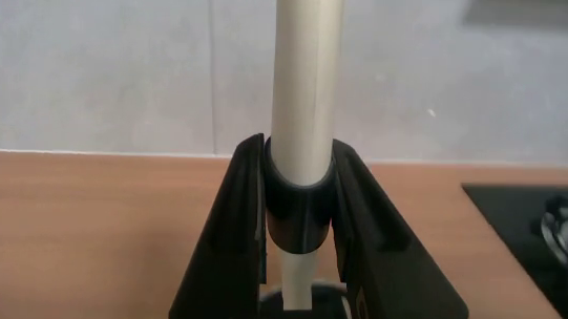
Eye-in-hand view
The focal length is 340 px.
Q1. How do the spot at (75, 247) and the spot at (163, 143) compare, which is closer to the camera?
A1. The spot at (75, 247).

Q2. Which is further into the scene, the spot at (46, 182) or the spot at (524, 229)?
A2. The spot at (524, 229).

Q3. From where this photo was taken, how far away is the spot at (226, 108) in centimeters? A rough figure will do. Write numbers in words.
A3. Sixty-eight centimetres.

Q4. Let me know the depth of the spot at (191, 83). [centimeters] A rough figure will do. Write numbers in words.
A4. Sixty-four centimetres.

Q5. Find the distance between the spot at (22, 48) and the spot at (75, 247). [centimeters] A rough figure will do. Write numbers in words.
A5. Thirty-seven centimetres.

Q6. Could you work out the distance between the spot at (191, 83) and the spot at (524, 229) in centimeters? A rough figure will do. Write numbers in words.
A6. Seventy centimetres.

